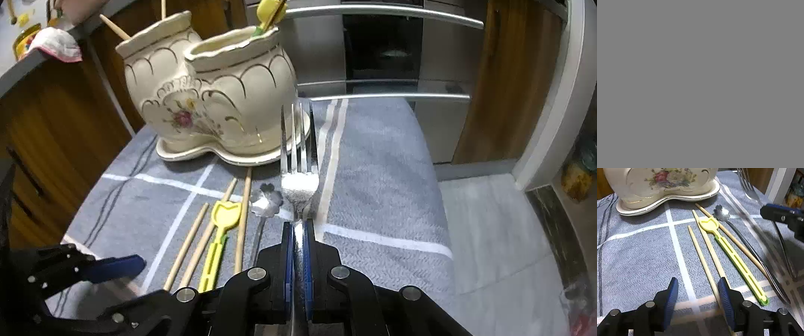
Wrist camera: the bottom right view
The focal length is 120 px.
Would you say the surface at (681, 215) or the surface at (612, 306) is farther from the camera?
The surface at (681, 215)
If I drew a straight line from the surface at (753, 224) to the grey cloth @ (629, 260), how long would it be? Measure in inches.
7.4 inches
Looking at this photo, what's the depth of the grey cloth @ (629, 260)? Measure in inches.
5.5 inches
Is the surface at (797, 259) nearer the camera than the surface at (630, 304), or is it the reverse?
The surface at (630, 304)
